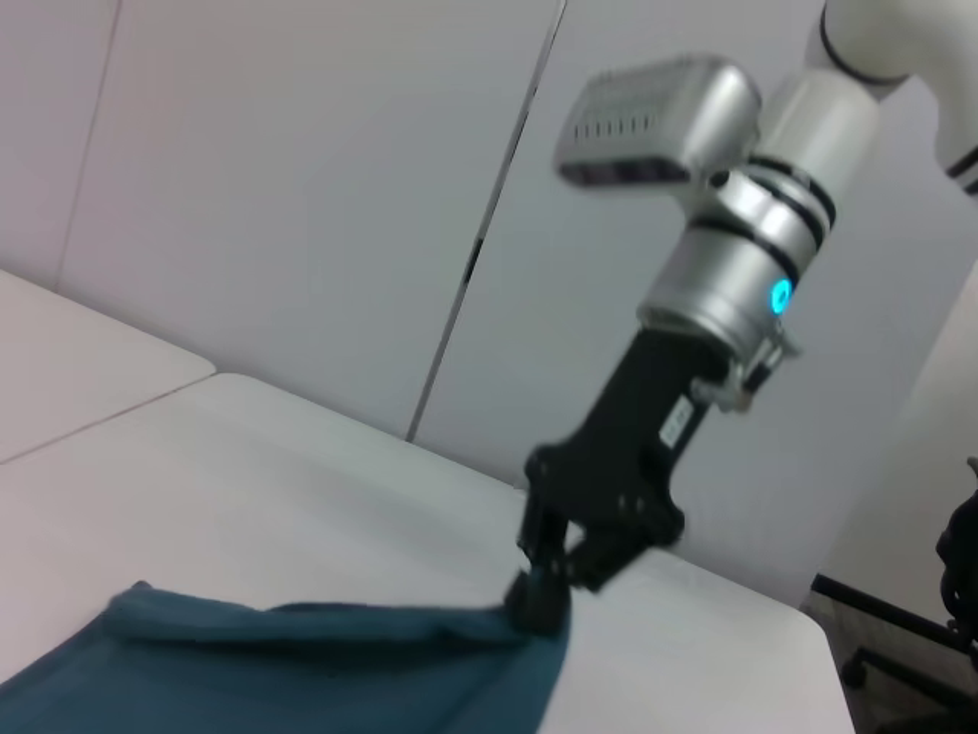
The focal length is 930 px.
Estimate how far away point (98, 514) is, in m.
0.584
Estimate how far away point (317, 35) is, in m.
0.817
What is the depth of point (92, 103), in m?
0.875
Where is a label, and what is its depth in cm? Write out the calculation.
Location: (670, 431)
Opposite edges: (665, 442), (688, 401)
Size in pixels = √((688 − 665)² + (442 − 401)²) = 47 px
Real size ≈ 2.3 cm
Distance from the camera = focal length × real size / size in pixels = 930 × 2.3 / 47 = 45.5 cm
